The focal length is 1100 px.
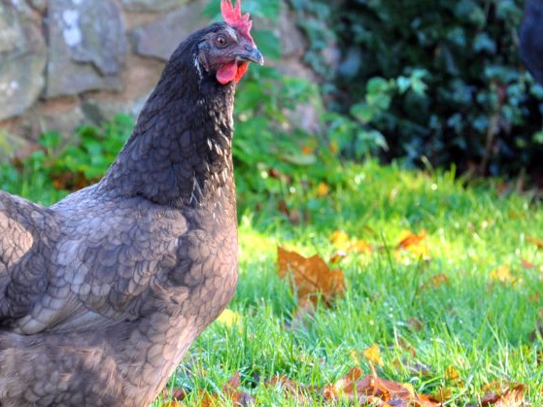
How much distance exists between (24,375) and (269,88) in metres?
3.69

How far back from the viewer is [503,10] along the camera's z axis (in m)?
7.03

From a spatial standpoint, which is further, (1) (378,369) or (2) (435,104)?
(2) (435,104)

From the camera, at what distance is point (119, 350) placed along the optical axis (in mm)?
2699

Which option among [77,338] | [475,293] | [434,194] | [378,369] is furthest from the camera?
[434,194]

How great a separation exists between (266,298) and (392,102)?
3.46 m

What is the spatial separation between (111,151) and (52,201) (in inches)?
24.0

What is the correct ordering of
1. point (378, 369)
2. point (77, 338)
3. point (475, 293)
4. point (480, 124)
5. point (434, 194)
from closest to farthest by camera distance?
1. point (77, 338)
2. point (378, 369)
3. point (475, 293)
4. point (434, 194)
5. point (480, 124)

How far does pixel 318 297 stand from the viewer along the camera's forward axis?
403cm

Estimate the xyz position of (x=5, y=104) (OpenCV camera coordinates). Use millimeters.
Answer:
(-1377, -513, 5619)

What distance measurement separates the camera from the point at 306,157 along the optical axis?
6.18m

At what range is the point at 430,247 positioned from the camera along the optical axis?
5.02m

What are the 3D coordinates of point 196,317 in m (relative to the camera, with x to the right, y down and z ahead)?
(-0.19, 0.29, 2.84)

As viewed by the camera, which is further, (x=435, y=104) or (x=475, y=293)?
(x=435, y=104)

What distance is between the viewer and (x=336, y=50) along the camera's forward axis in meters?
7.03

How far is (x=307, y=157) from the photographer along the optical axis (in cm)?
619

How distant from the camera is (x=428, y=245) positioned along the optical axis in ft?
16.6

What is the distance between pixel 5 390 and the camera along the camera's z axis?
8.52ft

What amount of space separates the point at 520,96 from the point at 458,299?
3372 millimetres

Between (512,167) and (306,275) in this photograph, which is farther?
(512,167)

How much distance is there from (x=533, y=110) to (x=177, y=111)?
4.87 m

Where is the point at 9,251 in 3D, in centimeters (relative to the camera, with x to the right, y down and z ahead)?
(-63, 12, 263)

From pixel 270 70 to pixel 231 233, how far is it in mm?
3253
